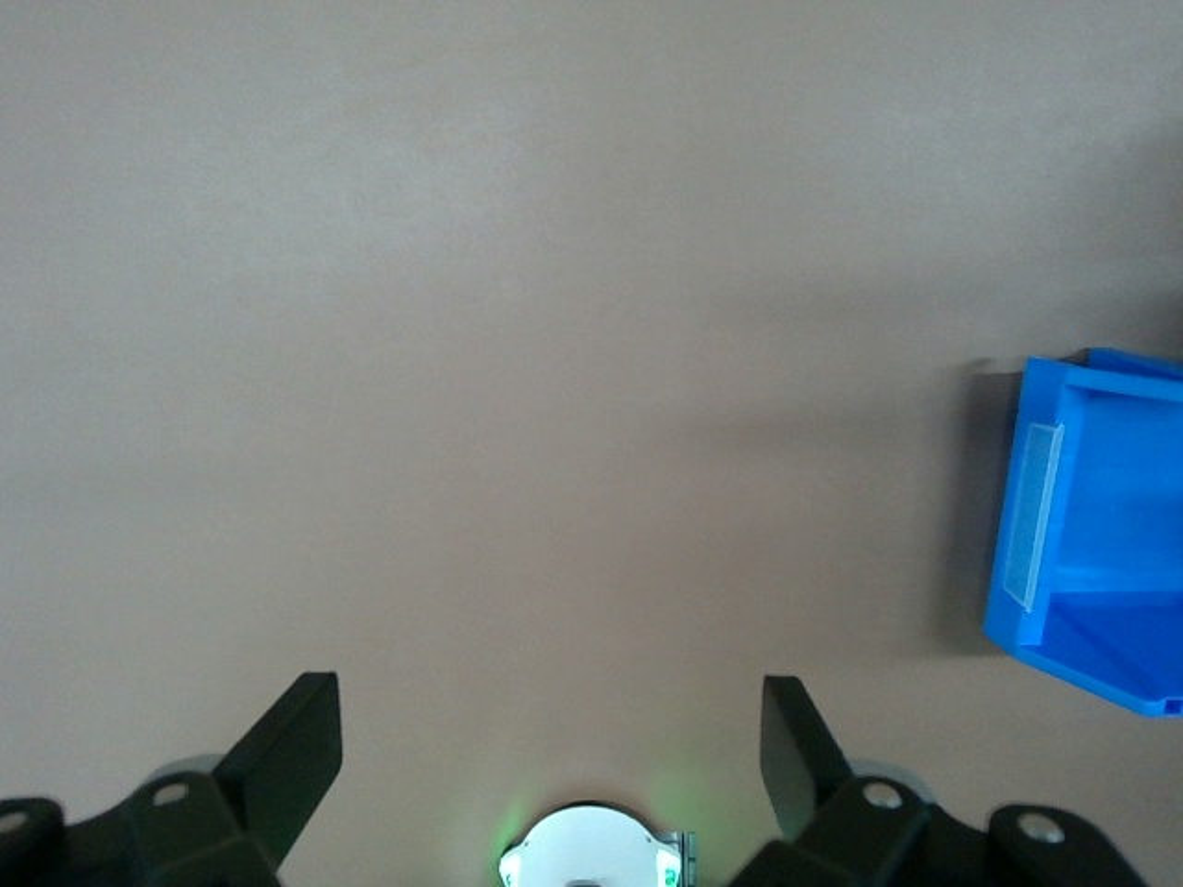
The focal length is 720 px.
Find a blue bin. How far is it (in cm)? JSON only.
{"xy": [1085, 583], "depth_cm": 63.0}
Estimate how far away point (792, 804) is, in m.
0.127
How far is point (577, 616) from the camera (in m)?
0.664
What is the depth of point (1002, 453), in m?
0.601
